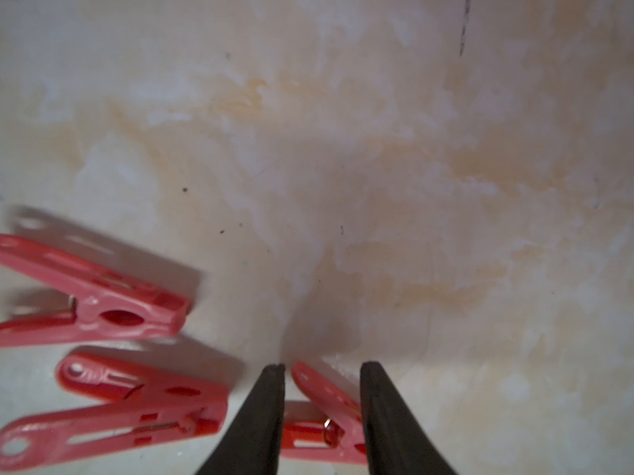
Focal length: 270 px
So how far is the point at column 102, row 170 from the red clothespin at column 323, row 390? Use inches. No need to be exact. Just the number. 4
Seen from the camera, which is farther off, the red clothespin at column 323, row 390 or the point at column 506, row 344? point at column 506, row 344
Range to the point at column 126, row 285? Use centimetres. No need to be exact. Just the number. 9
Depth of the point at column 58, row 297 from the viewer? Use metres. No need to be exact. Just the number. 0.09
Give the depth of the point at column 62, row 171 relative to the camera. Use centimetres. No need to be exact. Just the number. 8
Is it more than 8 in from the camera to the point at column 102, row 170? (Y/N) N
